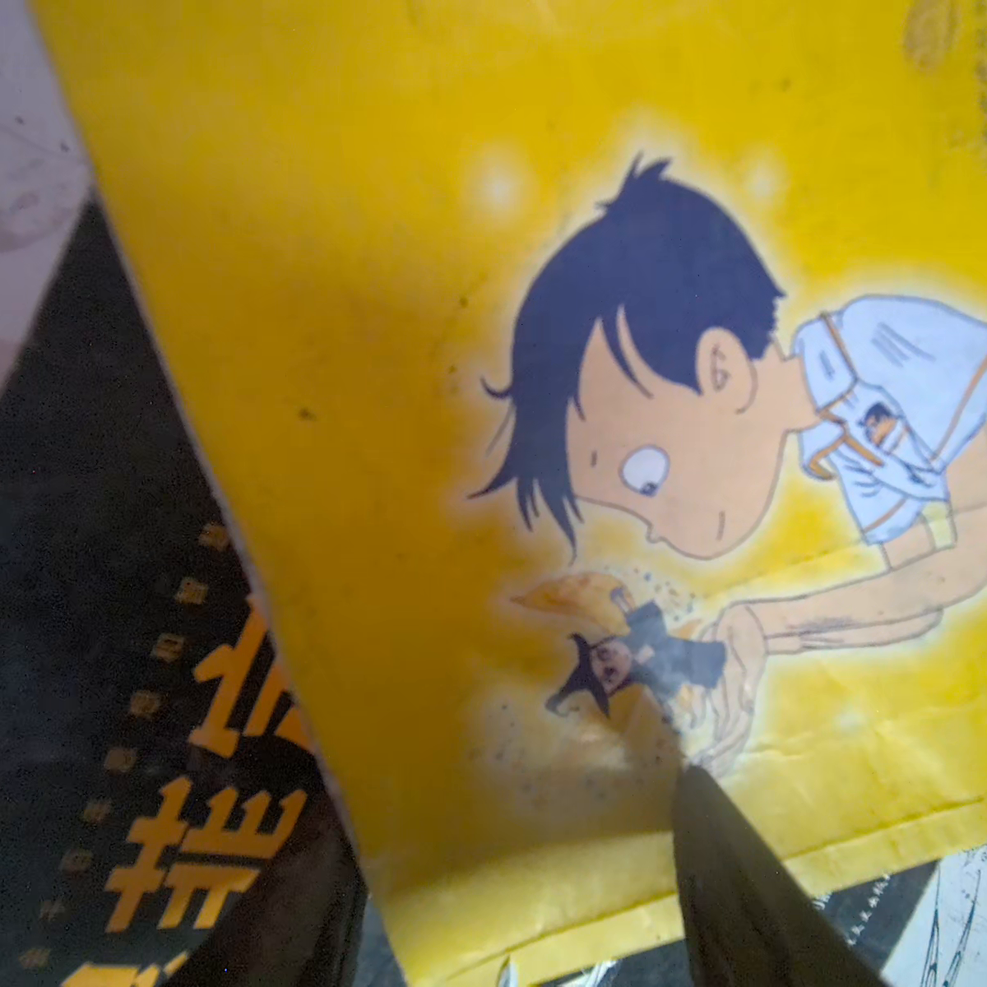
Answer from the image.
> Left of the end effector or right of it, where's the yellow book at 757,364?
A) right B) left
A)
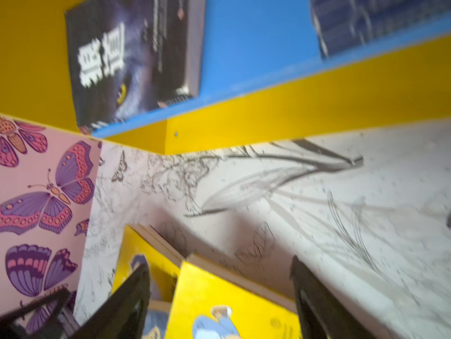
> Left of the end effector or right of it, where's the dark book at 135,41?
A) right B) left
B)
